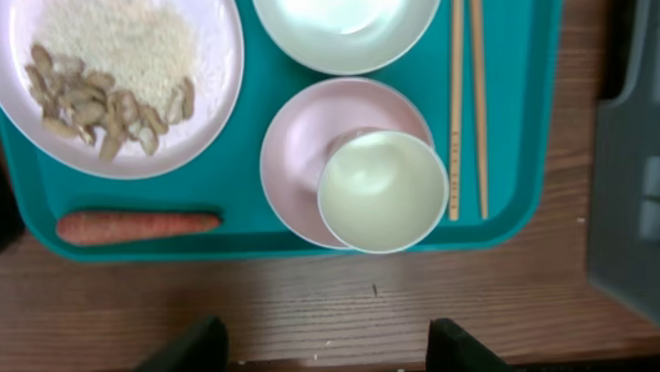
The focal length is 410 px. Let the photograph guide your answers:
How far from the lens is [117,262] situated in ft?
1.129

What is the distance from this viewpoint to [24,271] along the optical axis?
0.344 metres

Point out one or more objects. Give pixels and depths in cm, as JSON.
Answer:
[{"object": "chopsticks", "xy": [456, 90], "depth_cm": 30.7}]

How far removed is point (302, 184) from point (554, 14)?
215mm

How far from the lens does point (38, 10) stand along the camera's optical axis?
285 millimetres

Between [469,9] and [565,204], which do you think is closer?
[469,9]

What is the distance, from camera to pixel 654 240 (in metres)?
0.280

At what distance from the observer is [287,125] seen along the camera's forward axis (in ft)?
0.904

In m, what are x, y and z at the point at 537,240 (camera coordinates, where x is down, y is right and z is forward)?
(0.047, 0.178, 0.348)

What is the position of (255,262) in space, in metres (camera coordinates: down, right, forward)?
(0.066, -0.064, 0.347)

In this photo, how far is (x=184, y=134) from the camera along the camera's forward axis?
311mm

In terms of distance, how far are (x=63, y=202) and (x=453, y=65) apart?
0.329m

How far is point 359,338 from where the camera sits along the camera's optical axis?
0.369 meters

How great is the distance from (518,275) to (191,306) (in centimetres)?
29.0

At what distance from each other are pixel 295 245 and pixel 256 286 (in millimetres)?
56

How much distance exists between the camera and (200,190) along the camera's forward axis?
1.078ft

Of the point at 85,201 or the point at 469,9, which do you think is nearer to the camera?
the point at 469,9

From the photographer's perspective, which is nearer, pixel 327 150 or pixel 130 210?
pixel 327 150
